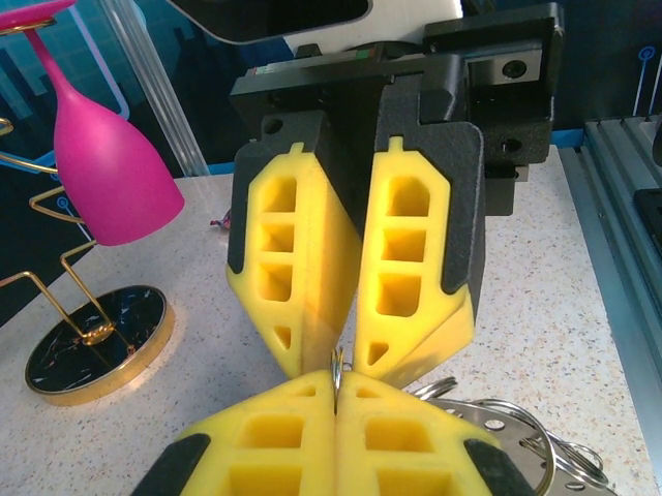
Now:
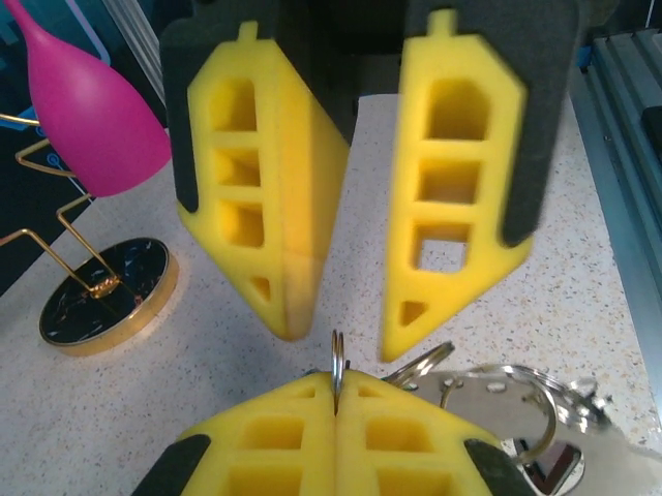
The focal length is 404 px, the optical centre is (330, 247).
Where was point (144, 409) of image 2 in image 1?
[124, 469]
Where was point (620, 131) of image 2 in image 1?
[613, 210]
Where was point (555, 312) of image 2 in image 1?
[554, 389]
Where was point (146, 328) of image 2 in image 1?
[135, 379]
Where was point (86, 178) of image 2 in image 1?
[96, 226]
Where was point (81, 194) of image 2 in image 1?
[87, 240]
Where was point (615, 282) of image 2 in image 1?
[614, 361]
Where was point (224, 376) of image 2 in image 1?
hidden
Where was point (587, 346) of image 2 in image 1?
[587, 427]
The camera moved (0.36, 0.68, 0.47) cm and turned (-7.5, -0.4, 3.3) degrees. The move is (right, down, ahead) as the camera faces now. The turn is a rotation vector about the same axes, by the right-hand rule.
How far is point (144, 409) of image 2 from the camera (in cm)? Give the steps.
Match in image 1: (124, 469)
Lens distortion: small
Corrected for the turn = (124, 469) rotated by (7.5, 0.4, -3.3) degrees = (151, 414)
Disparity in x = 151 - 144 = 7 px, too small to triangulate
Depth by eye ≈ 33.9 cm
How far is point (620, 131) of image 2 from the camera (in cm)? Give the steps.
Match in image 1: (613, 210)
Lens distortion: small
Corrected for the turn = (613, 210) rotated by (7.5, 0.4, -3.3) degrees = (620, 138)
Disparity in y = 138 - 131 = 7 px, too small to triangulate
Depth by eye ≈ 41.8 cm
